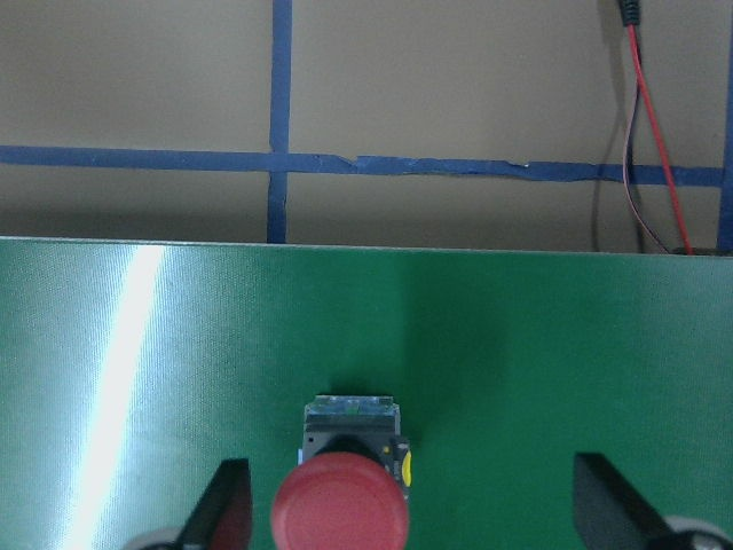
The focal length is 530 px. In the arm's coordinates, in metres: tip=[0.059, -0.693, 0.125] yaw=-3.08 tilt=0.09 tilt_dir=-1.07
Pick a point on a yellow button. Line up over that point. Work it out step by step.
Yellow button: pixel (408, 457)
Going straight down, the gripper lands at: (405, 425)
Offset right in the image ≈ 0.001 m
Offset up in the image ≈ -0.013 m
Image right, in the arm's axes = (cos(yaw), sin(yaw)) = (cos(-3.08), sin(-3.08)) = (-0.998, -0.062)
Image up, in the arm's axes = (-sin(yaw), cos(yaw)) = (0.062, -0.998)
Move = offset right × image right + offset up × image up = 0.001 × (-0.998, -0.062) + (-0.013) × (0.062, -0.998) = (-0.002, 0.013) m
Target = tip + move = (0.059, -0.693) + (-0.002, 0.013) = (0.057, -0.680) m
Length of the move = √((-0.002)² + 0.013²) = 0.013 m
Already lined up (within 0.02 m)? 0.013 < 0.02, so yes
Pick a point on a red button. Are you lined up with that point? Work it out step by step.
Red button: pixel (337, 503)
Going straight down, the gripper lands at: (405, 425)
Offset right in the image ≈ -0.022 m
Offset up in the image ≈ -0.012 m
Image right, in the arm's axes = (cos(yaw), sin(yaw)) = (cos(-3.08), sin(-3.08)) = (-0.998, -0.062)
Image up, in the arm's axes = (-sin(yaw), cos(yaw)) = (0.062, -0.998)
Move = offset right × image right + offset up × image up = -0.022 × (-0.998, -0.062) + (-0.012) × (0.062, -0.998) = (0.021, 0.013) m
Target = tip + move = (0.059, -0.693) + (0.021, 0.013) = (0.080, -0.680) m
Length of the move = √(0.021² + 0.013²) = 0.025 m
Lined up (within 0.02 m)? 0.025 ≥ 0.02, so no
